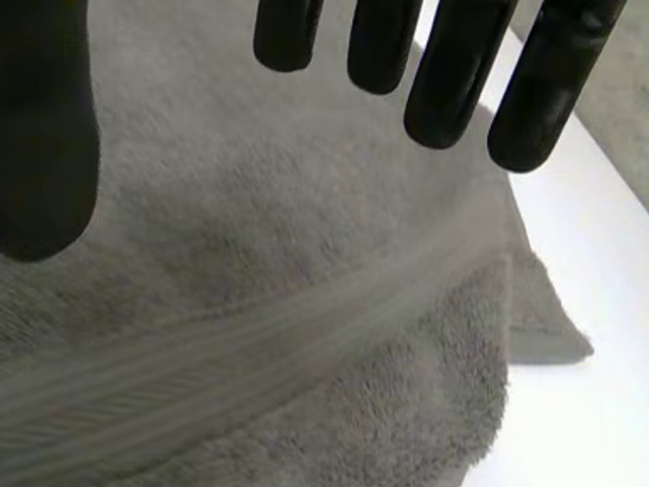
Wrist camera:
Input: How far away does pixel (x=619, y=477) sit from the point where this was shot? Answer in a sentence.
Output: The depth of pixel (x=619, y=477) is 33.9 cm.
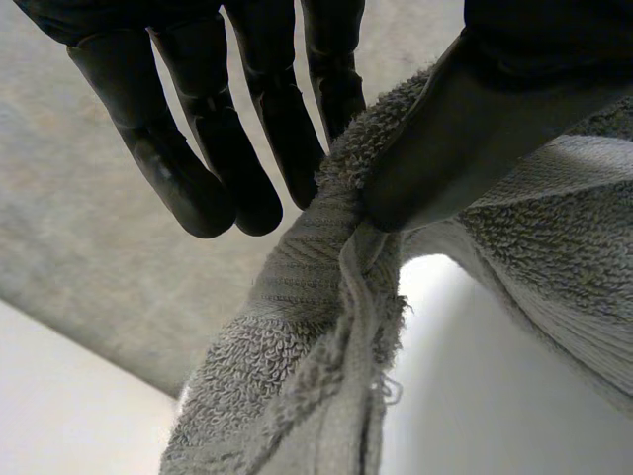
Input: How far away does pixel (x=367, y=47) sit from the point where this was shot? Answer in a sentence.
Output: The depth of pixel (x=367, y=47) is 72.3 cm.
